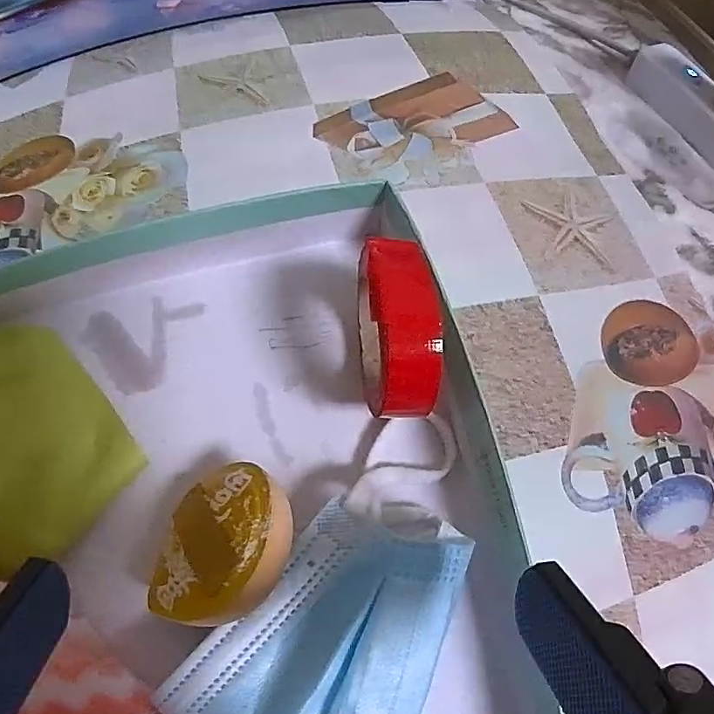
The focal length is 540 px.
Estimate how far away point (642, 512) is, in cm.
16.6
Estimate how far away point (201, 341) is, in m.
0.20
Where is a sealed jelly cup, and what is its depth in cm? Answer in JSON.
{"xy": [222, 545], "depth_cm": 13.7}
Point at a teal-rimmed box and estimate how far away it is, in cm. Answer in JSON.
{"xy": [497, 490], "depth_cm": 15.0}
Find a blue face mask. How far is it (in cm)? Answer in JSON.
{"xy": [348, 672], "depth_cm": 13.0}
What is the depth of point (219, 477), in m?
0.16
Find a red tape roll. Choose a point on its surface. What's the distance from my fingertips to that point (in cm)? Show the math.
Where the fingertips would meet: at (291, 552), depth ≈ 12.9 cm
Red tape roll: at (401, 339), depth ≈ 13.5 cm
Forward = object depth − fingertip depth = 13.5 − 12.9 = 0.6 cm
Right of the fingertips ≈ 2.8 cm
Down from the fingertips ≈ -5.3 cm
Distance = √(forward² + right² + down²) = √(0.6² + 2.8² + (-5.3)²) = 6.0 cm
